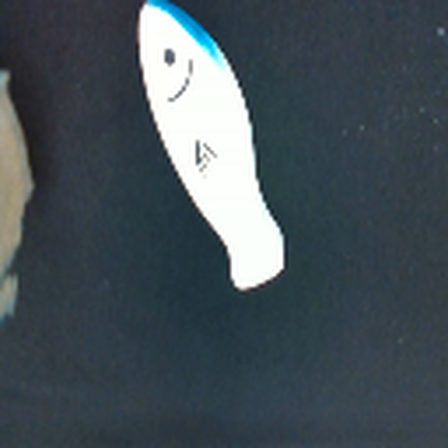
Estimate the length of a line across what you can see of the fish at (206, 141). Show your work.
Physical size ≈ 3.5 cm
Opposite edges: (169, 156), (250, 124)
Size in the image = sqrt((250 - 169)^2 + (156 - 124)^2) = 87 px
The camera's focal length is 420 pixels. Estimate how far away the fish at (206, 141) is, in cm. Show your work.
Depth = focal length * physical size / size in the image = 420 * 3.5 / 87 = 16.9 cm
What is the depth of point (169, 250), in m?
0.215
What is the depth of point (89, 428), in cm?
26.6
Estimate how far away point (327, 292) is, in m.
0.226
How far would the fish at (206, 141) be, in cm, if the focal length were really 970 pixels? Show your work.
Depth = focal length * physical size / size in the image = 970 * 3.5 / 87 = 39.0 cm
